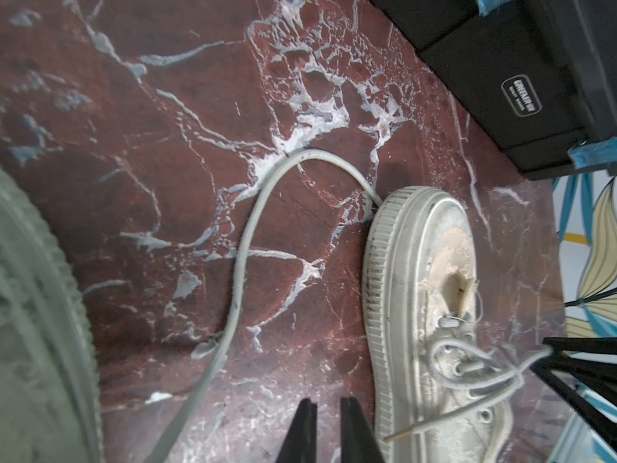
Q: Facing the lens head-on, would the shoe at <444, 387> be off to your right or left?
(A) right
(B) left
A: (B)
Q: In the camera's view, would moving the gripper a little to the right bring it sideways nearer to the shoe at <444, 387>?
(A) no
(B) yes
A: (B)
